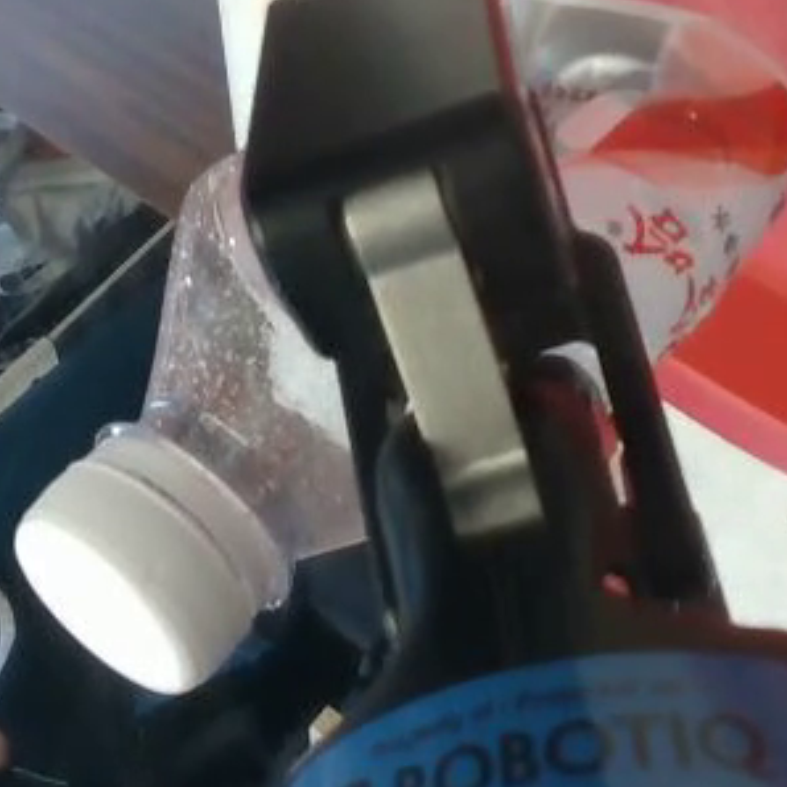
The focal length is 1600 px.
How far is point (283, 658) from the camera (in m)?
2.720
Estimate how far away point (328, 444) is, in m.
0.221
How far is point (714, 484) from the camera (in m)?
0.532
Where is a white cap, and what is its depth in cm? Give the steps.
Pixel: (149, 558)
Edges: (63, 472), (233, 642)
Apparent span = sqrt((233 - 63)^2 + (642 - 472)^2) = 240 px
True span ≈ 3.4 cm
Distance from the camera = focal length * true span / apparent span = 1600 * 3.4 / 240 = 22.7 cm
